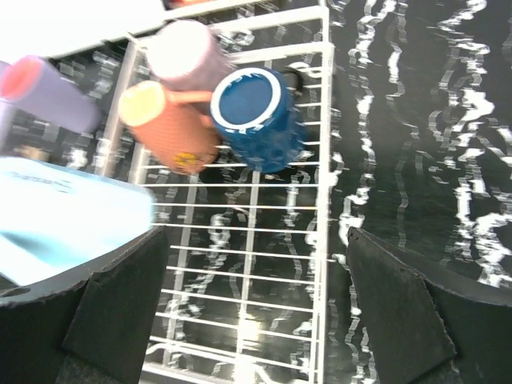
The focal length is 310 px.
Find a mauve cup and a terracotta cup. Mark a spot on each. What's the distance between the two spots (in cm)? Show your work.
Mauve cup: pixel (33, 86), depth ≈ 44.5 cm
Terracotta cup: pixel (182, 138), depth ≈ 34.7 cm
Difference in the image plane ≈ 25.7 cm
Depth difference = 44.5 − 34.7 = 9.8 cm
Straight-line distance = √(difference in the image plane² + depth difference²) = √(25.7² + 9.8²) = 27.5 cm
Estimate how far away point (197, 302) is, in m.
0.399
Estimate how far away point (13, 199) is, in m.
0.168
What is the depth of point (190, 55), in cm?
35.2
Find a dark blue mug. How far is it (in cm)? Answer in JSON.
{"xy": [254, 112], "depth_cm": 30.1}
